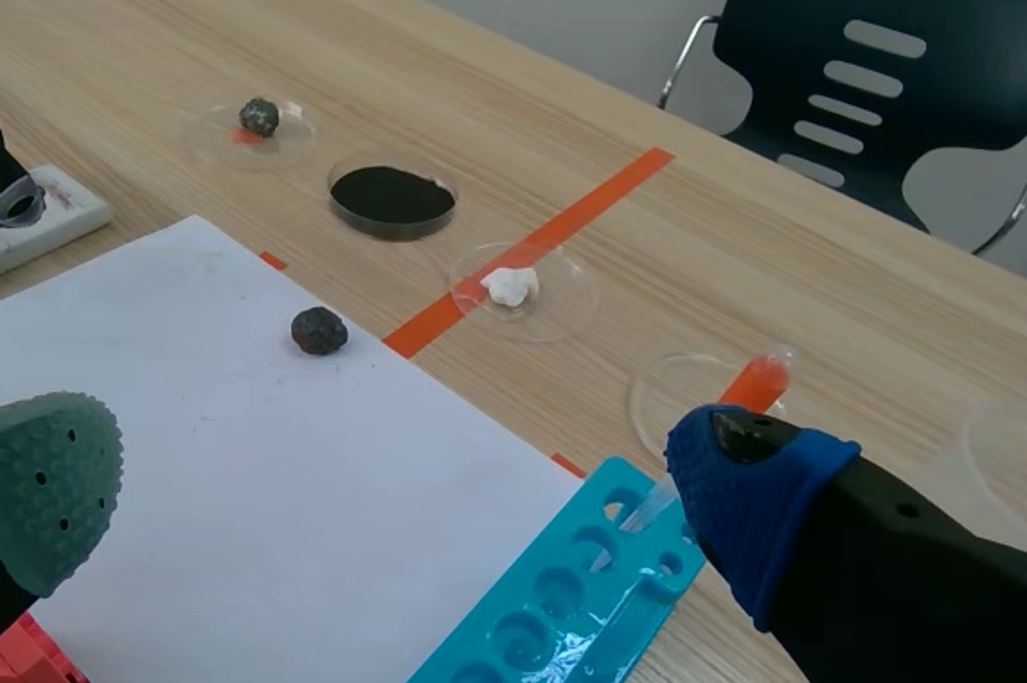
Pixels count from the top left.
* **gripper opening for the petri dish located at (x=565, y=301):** 91 mm
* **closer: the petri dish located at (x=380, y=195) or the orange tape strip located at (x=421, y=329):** the orange tape strip
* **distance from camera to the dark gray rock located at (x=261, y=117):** 483 mm
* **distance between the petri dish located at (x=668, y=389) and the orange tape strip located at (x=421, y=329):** 141 mm
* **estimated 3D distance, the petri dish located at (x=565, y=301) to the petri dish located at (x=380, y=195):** 146 mm
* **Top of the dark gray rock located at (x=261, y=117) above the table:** 24 mm
